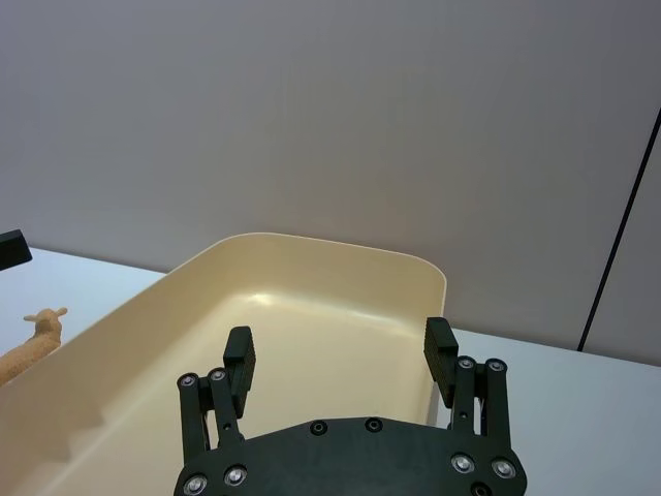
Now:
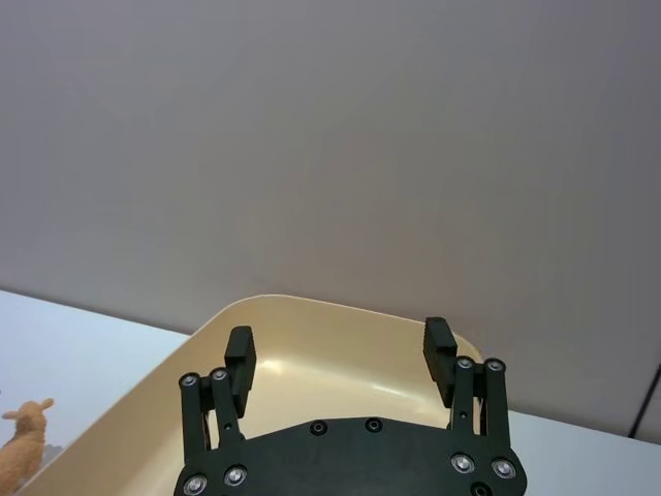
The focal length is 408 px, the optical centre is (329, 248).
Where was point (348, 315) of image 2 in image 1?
[330, 248]
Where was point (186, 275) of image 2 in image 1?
[183, 219]
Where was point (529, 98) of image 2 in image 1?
[481, 38]
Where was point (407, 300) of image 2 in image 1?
[382, 231]
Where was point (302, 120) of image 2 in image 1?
[287, 65]
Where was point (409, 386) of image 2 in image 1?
[384, 312]
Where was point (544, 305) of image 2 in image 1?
[501, 229]
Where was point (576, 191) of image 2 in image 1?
[524, 121]
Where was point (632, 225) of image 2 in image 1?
[571, 151]
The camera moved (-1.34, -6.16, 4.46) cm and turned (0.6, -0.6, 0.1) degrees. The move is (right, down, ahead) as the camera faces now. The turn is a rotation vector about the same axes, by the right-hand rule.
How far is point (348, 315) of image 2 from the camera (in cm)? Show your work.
In image 1: (330, 248)
Lens distortion: small
Without the rotation = (330, 248) rotated by (-0.6, 0.6, -0.1) degrees = (334, 252)
Shift in y = 252 − 315 = -63 px
Pixels from centre = 252 − 248 = 4 px
Depth = (focal length × move down − pixels from centre × move ahead) / shift = (408 × (-6.16) − 4 × 4.46) / (-63) = (-2513.28 − 17.84) / (-63) = -2531.12 / (-63) = 40.2 cm
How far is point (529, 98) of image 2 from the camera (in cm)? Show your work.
In image 1: (481, 38)
Lens distortion: small
Without the rotation = (481, 38) rotated by (-0.6, 0.6, -0.1) degrees = (485, 42)
Shift in y = 42 − 98 = -56 px
Pixels from centre = 42 − 248 = -206 px
Depth = (focal length × move down − pixels from centre × move ahead) / shift = (408 × (-6.16) − (-206) × 4.46) / (-56) = (-2513.28 − (-918.76)) / (-56) = -1594.52 / (-56) = 28.5 cm
